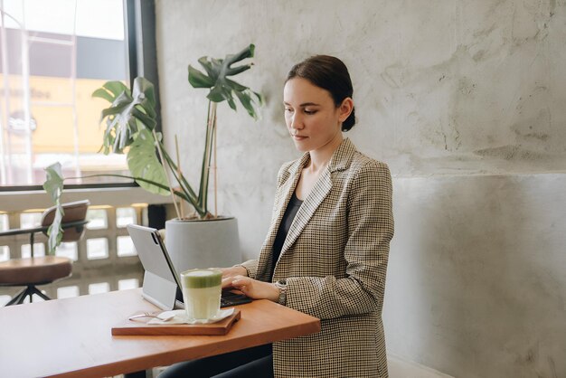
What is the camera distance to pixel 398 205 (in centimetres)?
177

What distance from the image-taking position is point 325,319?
1.30 m

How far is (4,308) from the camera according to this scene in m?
1.32

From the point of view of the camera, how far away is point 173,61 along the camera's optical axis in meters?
3.77

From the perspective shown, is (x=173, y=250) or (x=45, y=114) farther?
(x=45, y=114)

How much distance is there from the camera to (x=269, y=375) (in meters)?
1.32

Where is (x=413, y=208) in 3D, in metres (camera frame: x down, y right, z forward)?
(0.06, 0.42, 1.71)

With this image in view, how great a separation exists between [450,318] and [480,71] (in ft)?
2.42

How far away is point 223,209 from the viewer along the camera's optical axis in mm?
3230

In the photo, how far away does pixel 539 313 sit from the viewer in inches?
52.5

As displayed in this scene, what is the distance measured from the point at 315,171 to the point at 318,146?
9 centimetres

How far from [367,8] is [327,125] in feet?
2.36

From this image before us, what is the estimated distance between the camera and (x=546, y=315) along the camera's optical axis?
1316 mm

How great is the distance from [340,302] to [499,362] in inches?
21.1

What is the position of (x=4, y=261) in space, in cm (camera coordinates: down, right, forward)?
(42, -160, 302)

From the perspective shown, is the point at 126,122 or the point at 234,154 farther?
the point at 234,154

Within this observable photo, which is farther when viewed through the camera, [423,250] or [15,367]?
[423,250]

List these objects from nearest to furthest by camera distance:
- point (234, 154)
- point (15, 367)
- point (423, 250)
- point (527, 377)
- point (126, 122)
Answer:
1. point (15, 367)
2. point (527, 377)
3. point (423, 250)
4. point (126, 122)
5. point (234, 154)

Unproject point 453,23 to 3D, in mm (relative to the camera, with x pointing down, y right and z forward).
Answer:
(-503, 519, 1604)

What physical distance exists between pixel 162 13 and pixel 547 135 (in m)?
3.19

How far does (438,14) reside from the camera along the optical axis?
165 cm

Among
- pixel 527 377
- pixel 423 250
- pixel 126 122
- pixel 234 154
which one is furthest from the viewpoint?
pixel 234 154

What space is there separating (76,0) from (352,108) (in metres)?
3.25
